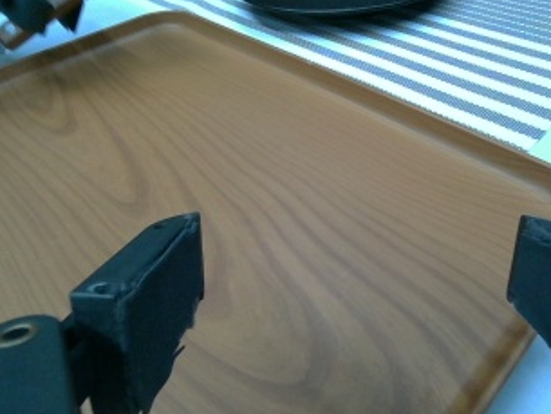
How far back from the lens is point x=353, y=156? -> Somewhere near 206 millimetres.
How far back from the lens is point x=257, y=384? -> Somewhere near 134 millimetres.
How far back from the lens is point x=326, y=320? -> Somewhere near 146 millimetres.
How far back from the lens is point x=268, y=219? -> Somewhere near 185 millimetres.
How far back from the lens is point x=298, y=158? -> Somewhere near 212 millimetres.
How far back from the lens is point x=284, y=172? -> Somewhere near 206 millimetres.
